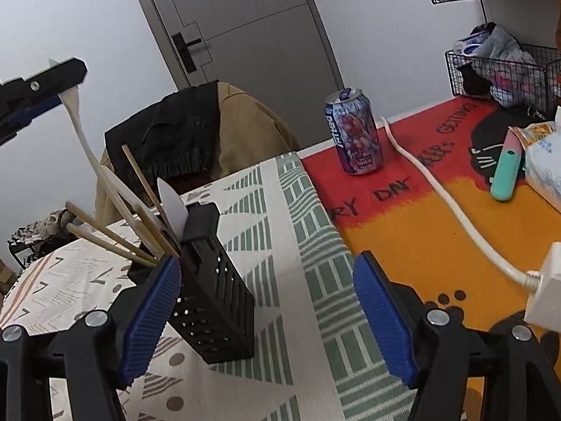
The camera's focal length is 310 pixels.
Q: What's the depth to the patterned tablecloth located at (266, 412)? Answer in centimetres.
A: 18.6 cm
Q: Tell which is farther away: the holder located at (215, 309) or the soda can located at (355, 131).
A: the soda can
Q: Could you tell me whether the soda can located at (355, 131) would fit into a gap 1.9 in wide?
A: no
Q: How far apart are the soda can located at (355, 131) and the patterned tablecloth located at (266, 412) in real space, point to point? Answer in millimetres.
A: 341 mm
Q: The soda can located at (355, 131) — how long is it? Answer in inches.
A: 4.8 in
